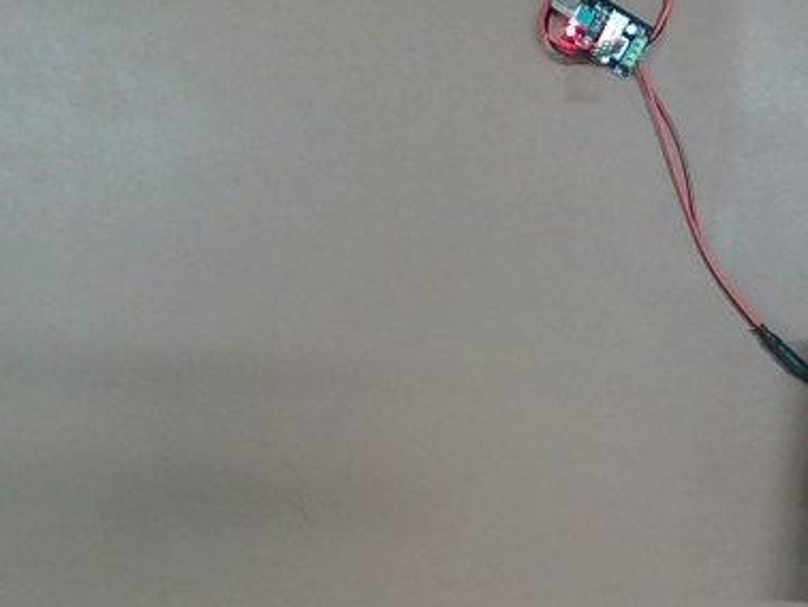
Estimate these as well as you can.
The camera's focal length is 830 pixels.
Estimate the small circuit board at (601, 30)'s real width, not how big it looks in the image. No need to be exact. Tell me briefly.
The small circuit board at (601, 30): about 0.03 metres.
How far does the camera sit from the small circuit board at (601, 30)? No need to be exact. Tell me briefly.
0.52 metres, roughly.
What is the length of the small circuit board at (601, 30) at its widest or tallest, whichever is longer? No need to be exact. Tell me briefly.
It's about 0.06 metres long.
